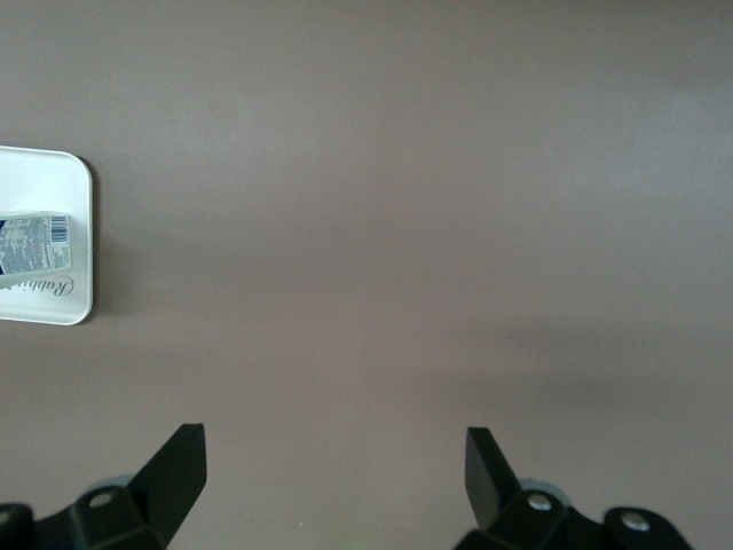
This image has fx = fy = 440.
Which of these two is further from the camera: point (111,359), point (497,518)?
point (111,359)
How much deeper does point (529,215) sit in the image than point (97,533) (m)? Digits only.
0.45
How far from point (455,504) is the tray @ (64,308) (m)? Digits only.
0.59
the depth at the tray @ (64,308) (m)? Digits only.
0.57
